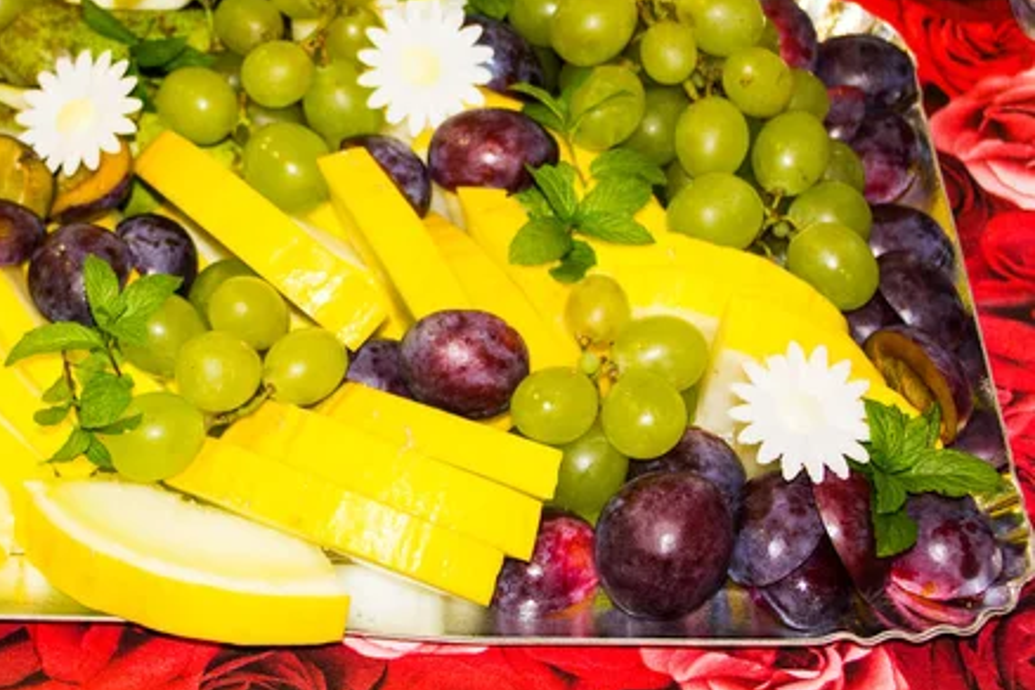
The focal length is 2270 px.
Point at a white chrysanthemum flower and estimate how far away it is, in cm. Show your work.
Position in the image: (424, 64)
Opposite edges: (367, 102), (480, 29)
Span in the image = √((480 - 367)² + (102 - 29)²) = 135 px
Actual span ≈ 4.2 cm
Distance = focal length × actual span / span in the image = 2270 × 4.2 / 135 = 70.6 cm
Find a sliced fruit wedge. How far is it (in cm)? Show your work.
Position in the image: (341, 521)
Opposite edges: (192, 464), (497, 577)
Span in the image = √((497 - 192)² + (577 - 464)²) = 325 px
Actual span ≈ 8.6 cm
Distance = focal length × actual span / span in the image = 2270 × 8.6 / 325 = 60.1 cm
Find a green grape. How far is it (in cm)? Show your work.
Position in the image: (157, 438)
Opposite edges: (116, 471), (197, 409)
Span in the image = √((197 - 116)² + (471 - 409)²) = 102 px
Actual span ≈ 2.7 cm
Distance = focal length × actual span / span in the image = 2270 × 2.7 / 102 = 60.1 cm
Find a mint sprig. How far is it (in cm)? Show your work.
Position in the image: (95, 360)
Opposite edges: (64, 459), (116, 275)
Span in the image = √((116 - 64)² + (459 - 275)²) = 191 px
Actual span ≈ 5.2 cm
Distance = focal length × actual span / span in the image = 2270 × 5.2 / 191 = 61.8 cm
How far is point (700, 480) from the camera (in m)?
0.60
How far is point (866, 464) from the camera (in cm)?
61.3
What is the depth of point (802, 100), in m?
0.71
